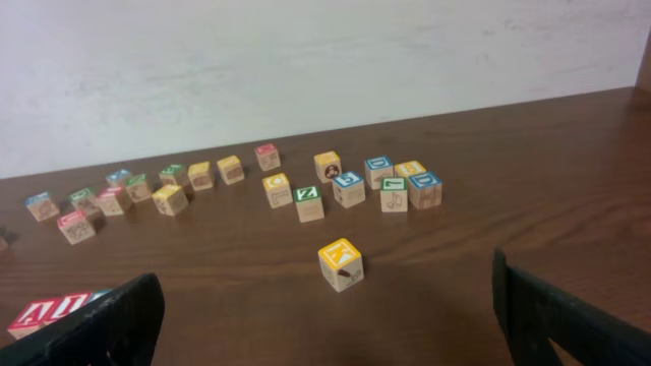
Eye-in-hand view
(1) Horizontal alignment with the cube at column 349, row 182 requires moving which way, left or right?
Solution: Right
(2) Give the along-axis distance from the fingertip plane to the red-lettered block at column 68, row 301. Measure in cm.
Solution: 15.3 centimetres
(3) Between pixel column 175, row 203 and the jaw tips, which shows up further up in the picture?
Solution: Pixel column 175, row 203
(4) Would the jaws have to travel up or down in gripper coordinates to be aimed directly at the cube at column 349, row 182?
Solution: Down
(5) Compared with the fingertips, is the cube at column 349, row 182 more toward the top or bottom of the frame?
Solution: Top
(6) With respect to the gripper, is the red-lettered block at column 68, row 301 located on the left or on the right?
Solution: Left
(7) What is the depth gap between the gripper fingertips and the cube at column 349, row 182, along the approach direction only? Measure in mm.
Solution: 290 millimetres
